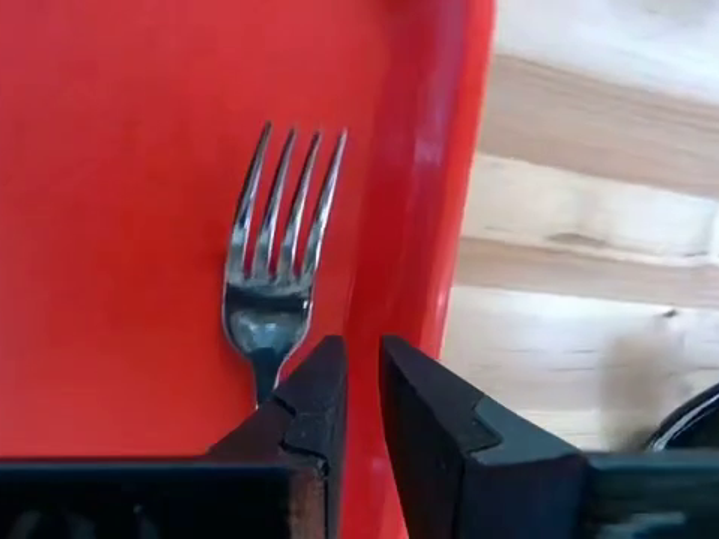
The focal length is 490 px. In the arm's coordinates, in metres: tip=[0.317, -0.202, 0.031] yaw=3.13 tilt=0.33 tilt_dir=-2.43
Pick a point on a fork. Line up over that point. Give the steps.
Fork: pixel (268, 289)
Spot straight below the gripper: (327, 316)
Gap right in the picture ≈ -0.017 m
Gap up in the picture ≈ 0.009 m
Picture right, in the arm's axes = (cos(yaw), sin(yaw)) = (cos(3.13), sin(3.13)) = (-1.000, 0.012)
Picture up, in the arm's axes = (-sin(yaw), cos(yaw)) = (-0.012, -1.000)
Move = gap right × picture right + gap up × picture up = -0.017 × (-1.000, 0.012) + 0.009 × (-0.012, -1.000) = (0.017, -0.009) m
Target = tip + move = (0.317, -0.202) + (0.017, -0.009) = (0.334, -0.211) m
Distance to move = √(0.017² + (-0.009)²) = 0.019 m
Lined up to begin with (within 0.02 m)? 0.019 < 0.02, so yes
